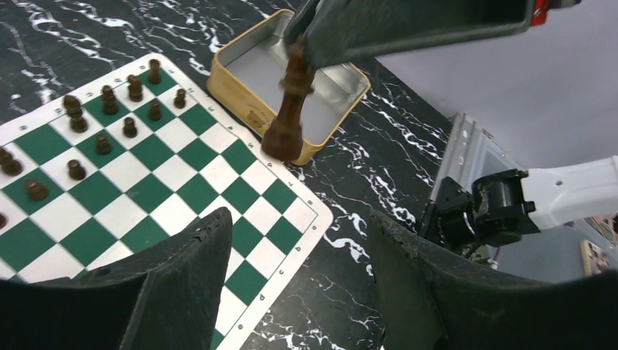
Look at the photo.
* **the board at 192,168 side relative to gripper (left/right):** Left.
* **the board at 192,168 offset from fingertips along pointing direction:** 171mm.
